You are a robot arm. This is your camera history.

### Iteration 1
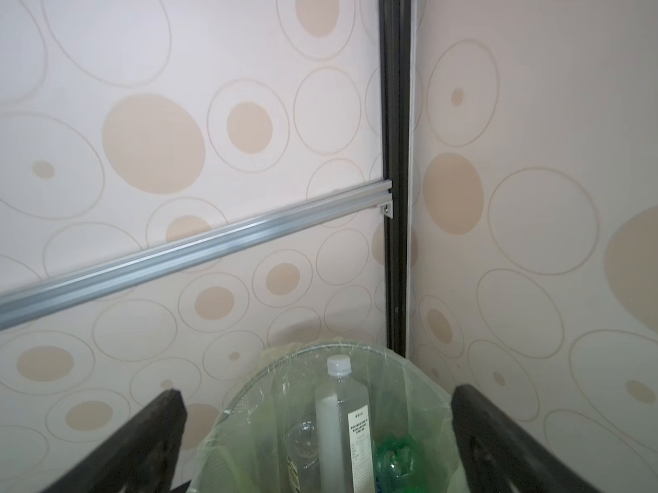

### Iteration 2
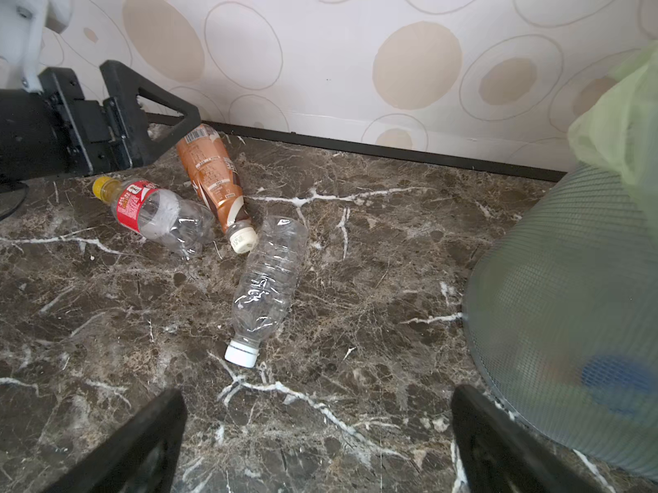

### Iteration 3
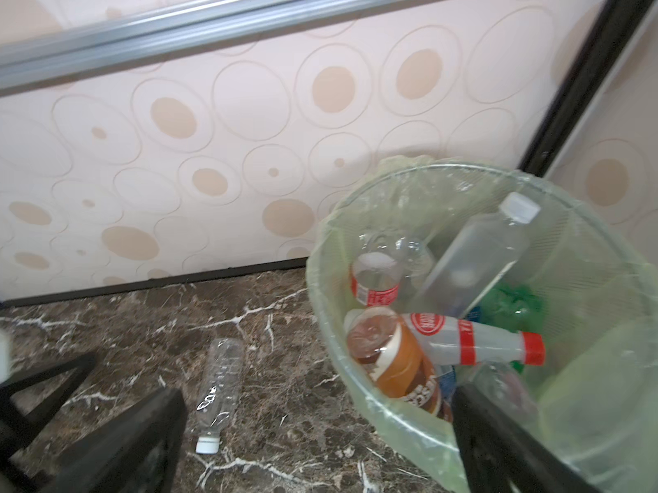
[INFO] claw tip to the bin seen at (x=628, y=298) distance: 263 mm
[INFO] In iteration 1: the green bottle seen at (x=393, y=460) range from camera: 334 mm
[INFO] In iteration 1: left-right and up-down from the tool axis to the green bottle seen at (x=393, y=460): right by 94 mm / down by 283 mm
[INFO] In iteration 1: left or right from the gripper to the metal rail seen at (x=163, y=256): left
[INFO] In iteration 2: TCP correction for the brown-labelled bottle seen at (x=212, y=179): left by 124 mm / up by 2 mm
